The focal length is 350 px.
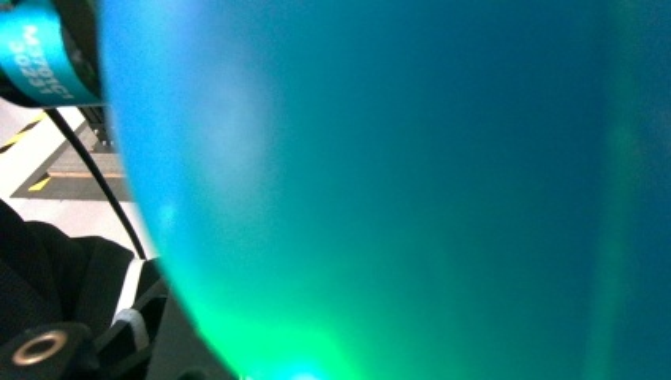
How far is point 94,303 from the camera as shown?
0.324 m

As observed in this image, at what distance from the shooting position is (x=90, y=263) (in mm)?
367

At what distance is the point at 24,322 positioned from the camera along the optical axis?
10.40 inches

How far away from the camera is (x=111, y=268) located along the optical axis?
1.197ft

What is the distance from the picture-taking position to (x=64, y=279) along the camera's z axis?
12.97 inches

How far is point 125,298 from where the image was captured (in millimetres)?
340

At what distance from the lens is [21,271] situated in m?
0.285

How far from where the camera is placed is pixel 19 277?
281 mm

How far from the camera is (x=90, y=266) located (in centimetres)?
36.4
